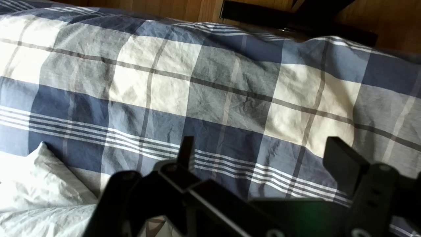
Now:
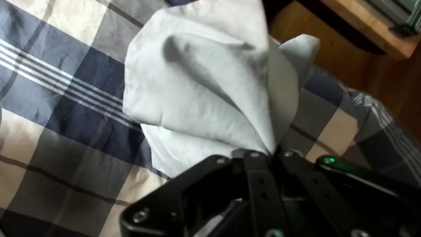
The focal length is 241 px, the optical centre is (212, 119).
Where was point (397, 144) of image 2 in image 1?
out of view
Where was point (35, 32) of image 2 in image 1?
[145, 119]
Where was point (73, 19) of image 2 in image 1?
[168, 100]
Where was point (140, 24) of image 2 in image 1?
[221, 85]
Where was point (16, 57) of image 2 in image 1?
[138, 143]
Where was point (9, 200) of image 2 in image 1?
out of view
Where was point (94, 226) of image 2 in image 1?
out of view
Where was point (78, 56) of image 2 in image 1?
[179, 128]
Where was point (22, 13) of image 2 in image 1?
[133, 108]
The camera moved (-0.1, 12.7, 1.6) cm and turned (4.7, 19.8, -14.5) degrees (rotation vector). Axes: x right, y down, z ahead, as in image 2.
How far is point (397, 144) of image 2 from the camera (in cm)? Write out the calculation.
Match in image 1: out of view, so can't triangulate
Depth: about 48.3 cm
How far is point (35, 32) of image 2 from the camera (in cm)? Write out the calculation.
Match in image 1: (145, 119)
Lens distortion: small
Corrected for the turn = (145, 119) rotated by (-4.7, -19.8, 14.5) degrees = (42, 109)
Parallax in y = 109 - 32 = 77 px
Pixels from centre = 109 - 119 = -10 px
Depth = (focal length * move down - pixels from centre * move ahead) / parallax = (241 * 12.7 - (-10) * 1.6) / 77 = (3060.7 - (-16)) / 77 = 3076.7 / 77 = 40.0 cm
